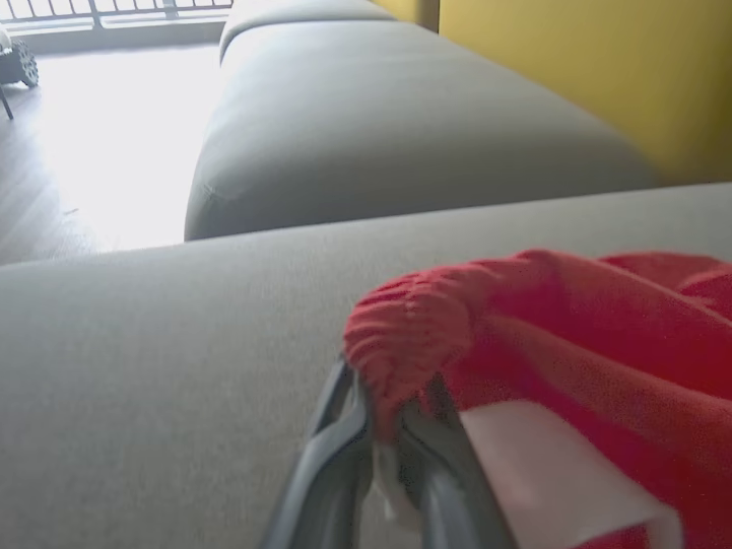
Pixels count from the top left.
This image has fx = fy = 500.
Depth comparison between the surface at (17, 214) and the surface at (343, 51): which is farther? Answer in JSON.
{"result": "surface at (17, 214)"}
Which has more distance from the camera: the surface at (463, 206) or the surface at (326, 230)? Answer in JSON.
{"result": "surface at (463, 206)"}
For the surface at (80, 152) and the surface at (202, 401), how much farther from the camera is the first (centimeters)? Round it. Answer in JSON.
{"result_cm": 145}
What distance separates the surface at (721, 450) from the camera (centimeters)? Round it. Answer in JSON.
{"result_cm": 12}
